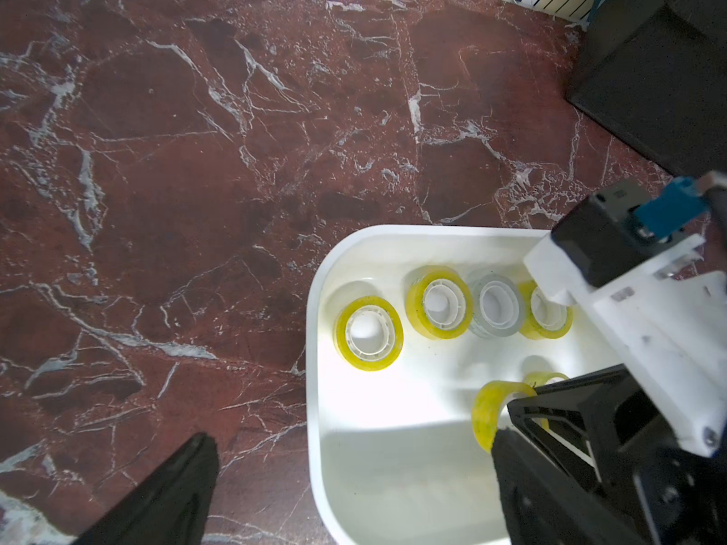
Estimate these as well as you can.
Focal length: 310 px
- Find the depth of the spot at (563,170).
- roughly 322 millimeters
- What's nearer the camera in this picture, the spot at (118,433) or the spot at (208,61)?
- the spot at (118,433)
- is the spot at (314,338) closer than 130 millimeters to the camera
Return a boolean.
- false
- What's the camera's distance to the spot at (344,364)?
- roughly 220 millimeters
